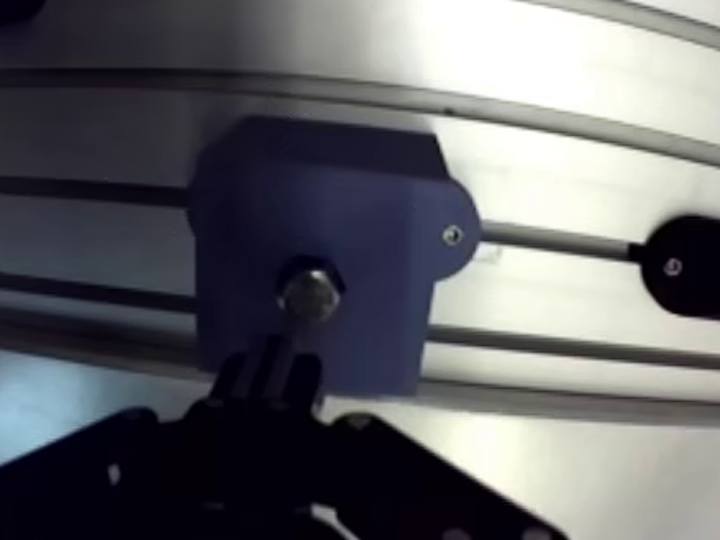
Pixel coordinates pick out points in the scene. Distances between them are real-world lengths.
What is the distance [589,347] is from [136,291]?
0.214m

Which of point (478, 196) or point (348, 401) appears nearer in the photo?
point (478, 196)

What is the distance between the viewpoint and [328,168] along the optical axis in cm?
17.9

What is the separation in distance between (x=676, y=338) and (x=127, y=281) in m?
0.256

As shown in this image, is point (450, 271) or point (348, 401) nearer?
point (450, 271)

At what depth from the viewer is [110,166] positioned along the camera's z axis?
25.2 centimetres

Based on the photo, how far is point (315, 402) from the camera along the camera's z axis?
15.0 cm

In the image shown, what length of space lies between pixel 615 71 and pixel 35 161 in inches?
9.80

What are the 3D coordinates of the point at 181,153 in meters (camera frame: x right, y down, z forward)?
(-0.074, -0.048, 0.249)

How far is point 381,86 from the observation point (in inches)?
9.43

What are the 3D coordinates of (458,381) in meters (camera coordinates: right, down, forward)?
(0.045, 0.051, 0.285)

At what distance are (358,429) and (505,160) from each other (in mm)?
152

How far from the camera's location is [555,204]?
249 mm

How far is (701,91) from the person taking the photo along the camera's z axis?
22.5cm

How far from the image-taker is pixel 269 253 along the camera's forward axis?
18.9cm

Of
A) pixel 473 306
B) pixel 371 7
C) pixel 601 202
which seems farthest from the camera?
pixel 473 306

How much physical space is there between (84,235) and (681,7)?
0.272 metres

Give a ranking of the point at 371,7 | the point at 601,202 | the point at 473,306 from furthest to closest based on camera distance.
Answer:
the point at 473,306, the point at 601,202, the point at 371,7

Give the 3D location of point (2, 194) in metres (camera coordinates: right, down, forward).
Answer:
(-0.168, -0.037, 0.259)

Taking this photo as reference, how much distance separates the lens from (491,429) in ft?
0.923

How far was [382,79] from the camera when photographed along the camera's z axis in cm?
23.3

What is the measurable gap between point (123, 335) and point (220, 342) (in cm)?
10.8

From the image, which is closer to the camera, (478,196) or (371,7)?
(371,7)
